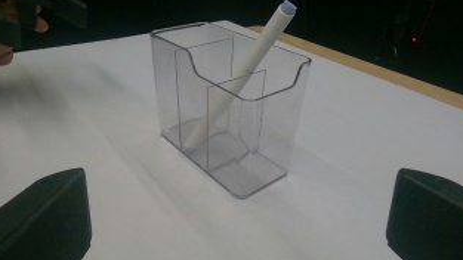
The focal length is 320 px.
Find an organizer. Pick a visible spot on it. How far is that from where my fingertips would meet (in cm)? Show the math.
Where the fingertips would meet: pixel (229, 178), depth ≈ 11.2 cm
Organizer: pixel (241, 154), depth ≈ 23.0 cm
Ahead = object depth − fingertip depth = 23.0 − 11.2 = 11.8 cm
Right of the fingertips ≈ 1.8 cm
Down from the fingertips ≈ -1.0 cm
Total distance = √(ahead² + right² + down²) = √(11.8² + 1.8² + (-1.0)²) = 12.0 cm
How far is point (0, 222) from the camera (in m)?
0.07
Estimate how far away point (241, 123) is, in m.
0.21
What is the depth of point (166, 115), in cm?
29.9
